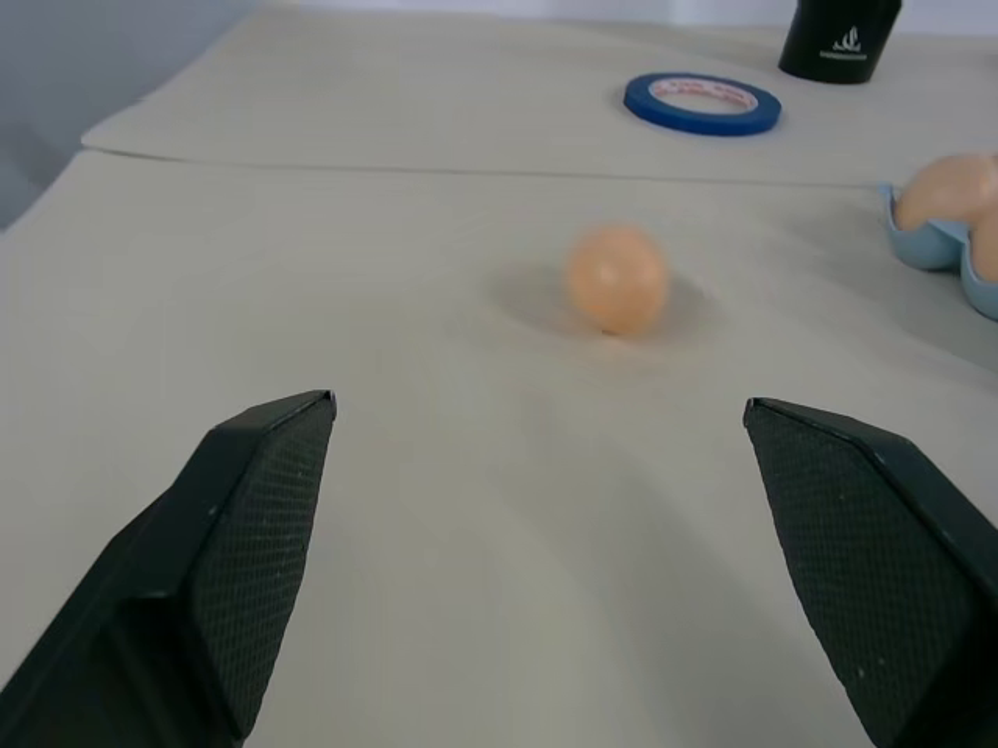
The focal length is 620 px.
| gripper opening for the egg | 3.7 centimeters |
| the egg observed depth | 21.6 centimeters |
